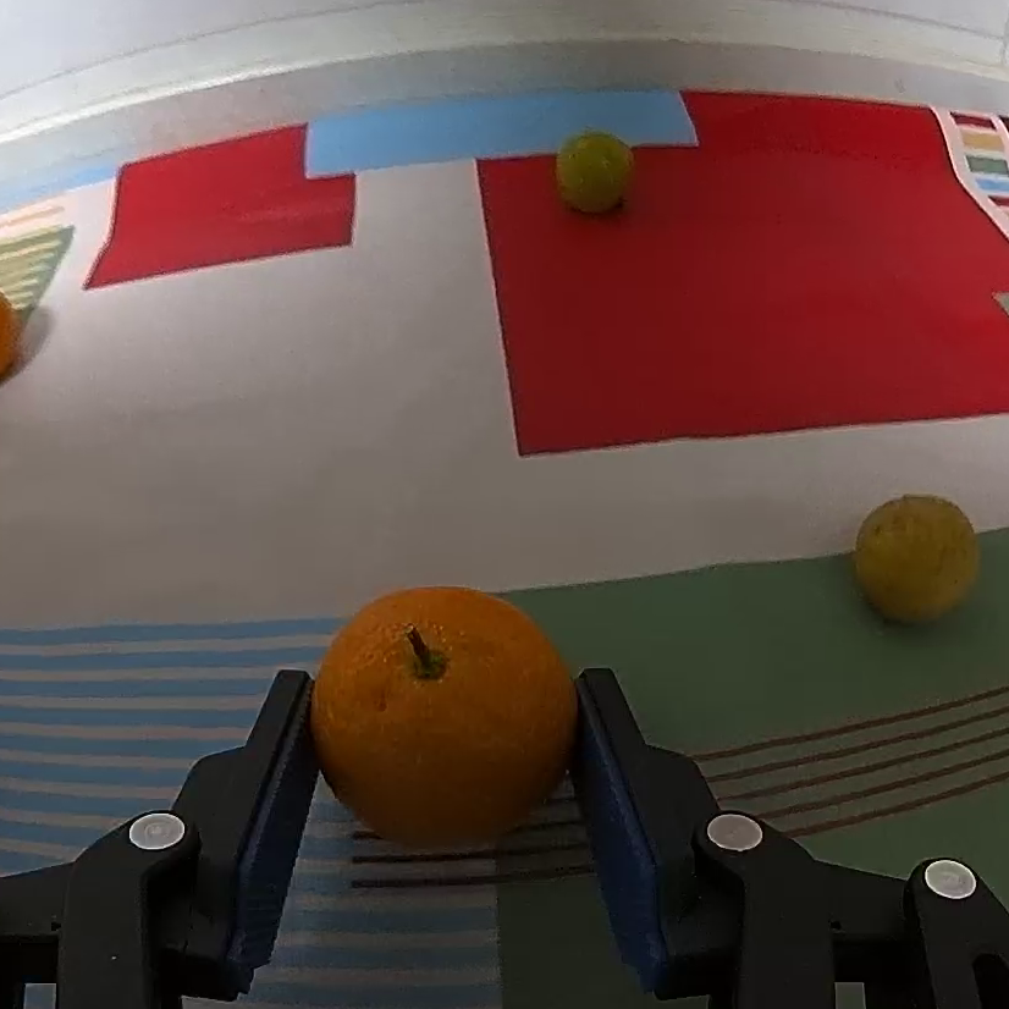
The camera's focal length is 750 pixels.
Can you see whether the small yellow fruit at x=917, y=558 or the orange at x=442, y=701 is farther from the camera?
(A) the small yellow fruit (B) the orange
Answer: (A) the small yellow fruit
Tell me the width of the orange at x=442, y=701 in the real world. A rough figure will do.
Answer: 4 cm
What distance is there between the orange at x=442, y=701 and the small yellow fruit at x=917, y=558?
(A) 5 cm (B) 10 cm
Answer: (B) 10 cm
